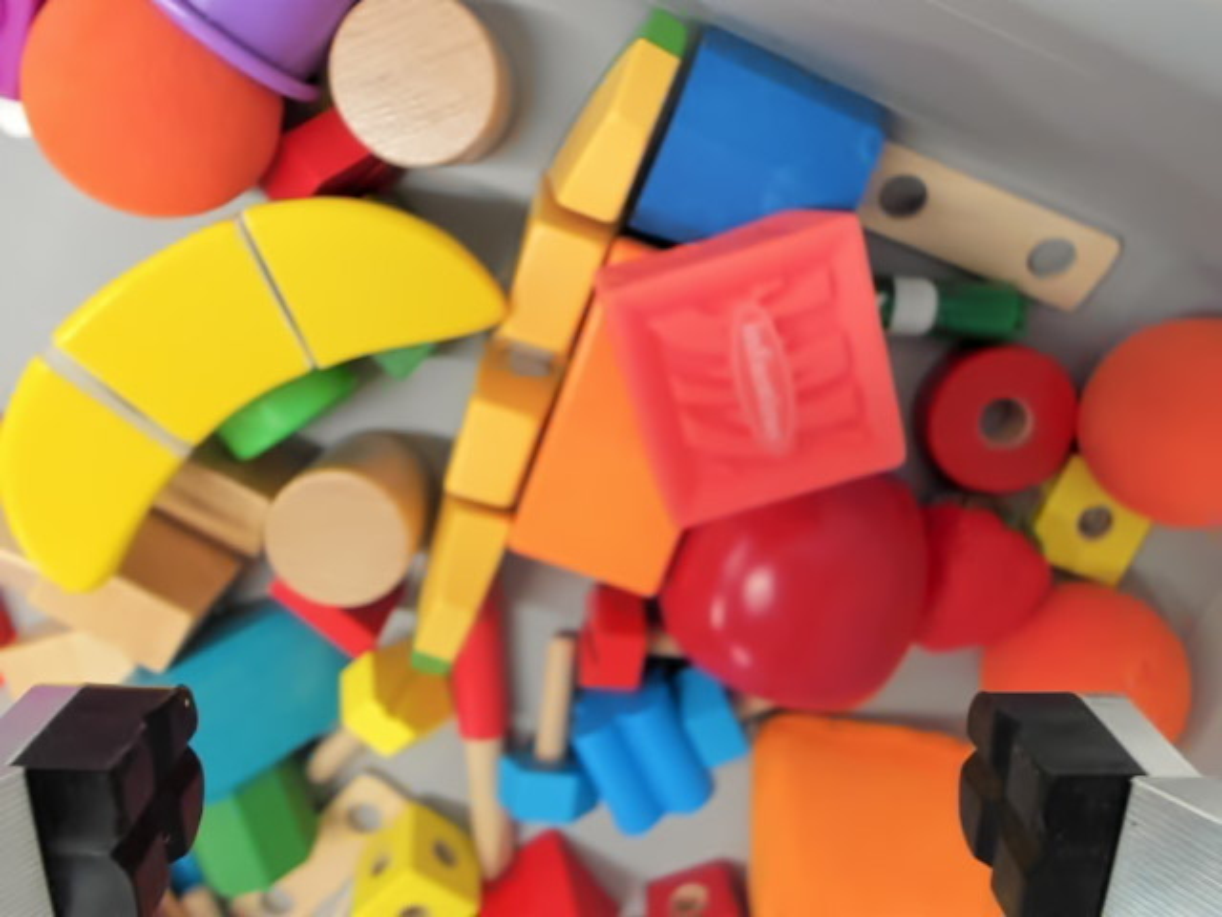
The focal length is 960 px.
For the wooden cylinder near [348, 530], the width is 5 cm.
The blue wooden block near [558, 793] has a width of 2 cm.
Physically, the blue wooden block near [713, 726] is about 3 cm in length.
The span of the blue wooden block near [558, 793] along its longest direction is 3 cm.
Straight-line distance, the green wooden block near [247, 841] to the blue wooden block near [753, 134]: 27 cm.
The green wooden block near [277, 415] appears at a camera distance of 28 cm.
